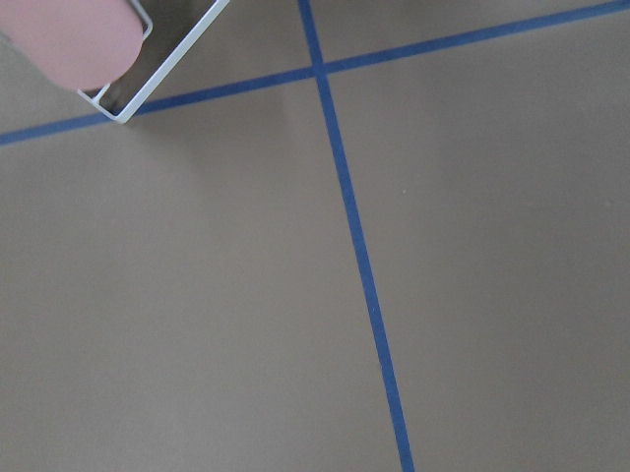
From the lens, the surface at (420, 157) is about 0.378 metres away.
The surface at (472, 97) lies at roughly 0.378 metres from the camera.
The real-world distance between the surface at (391, 387) and the surface at (319, 112) is approximately 0.234 metres.
Seen from the camera, of the surface at (5, 20) and the surface at (391, 387) the further one is the surface at (391, 387).
The range from the camera to the surface at (200, 104) is 0.382 metres.
The Euclidean distance from the surface at (55, 239) to the surface at (200, 104) measures 0.165 metres.
